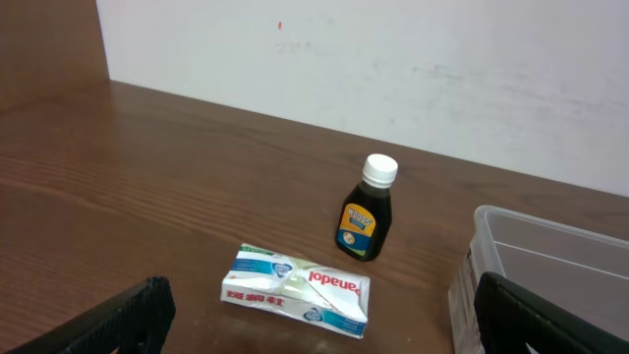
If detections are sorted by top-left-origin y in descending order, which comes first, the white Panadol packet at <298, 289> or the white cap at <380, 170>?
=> the white Panadol packet
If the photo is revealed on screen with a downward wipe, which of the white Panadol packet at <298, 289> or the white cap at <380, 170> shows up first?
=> the white cap
